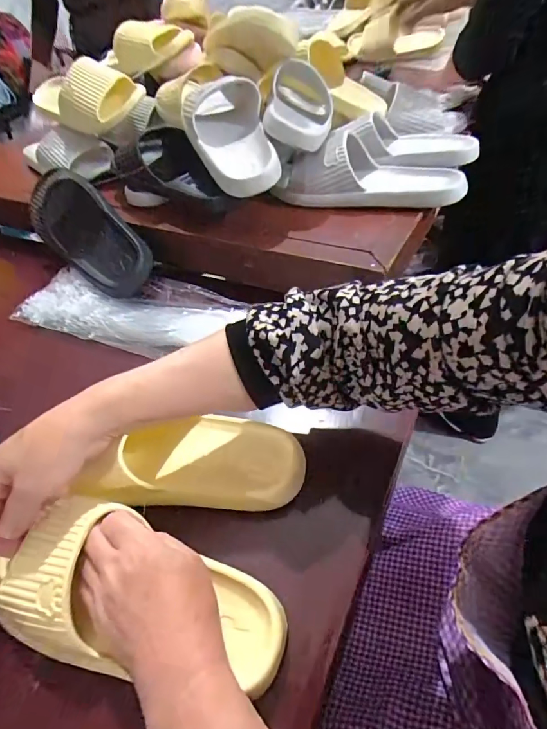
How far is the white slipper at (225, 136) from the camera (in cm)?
58.0
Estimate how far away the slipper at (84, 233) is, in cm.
60.7
